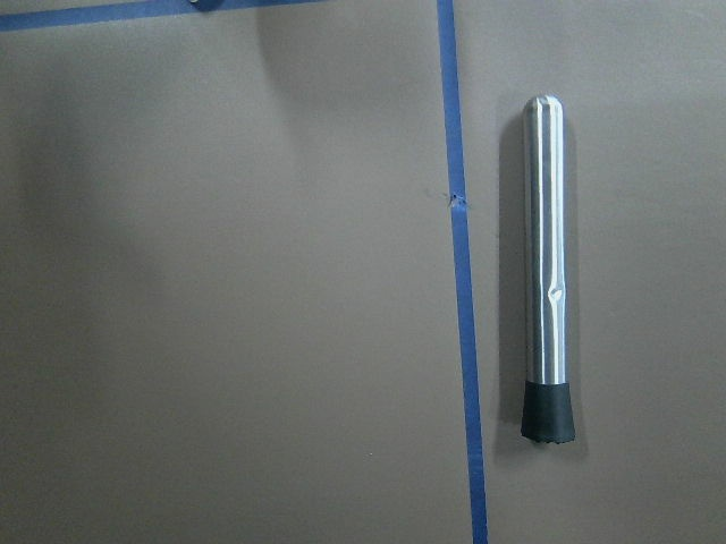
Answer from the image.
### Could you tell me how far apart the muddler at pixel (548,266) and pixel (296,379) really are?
About 171mm

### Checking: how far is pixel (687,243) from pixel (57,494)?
About 438mm

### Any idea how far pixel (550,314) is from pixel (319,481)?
About 181mm

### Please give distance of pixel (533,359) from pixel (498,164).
About 123mm

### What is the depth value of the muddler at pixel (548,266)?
About 316mm

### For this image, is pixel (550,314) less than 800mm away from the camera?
Yes

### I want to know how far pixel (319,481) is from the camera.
About 344mm

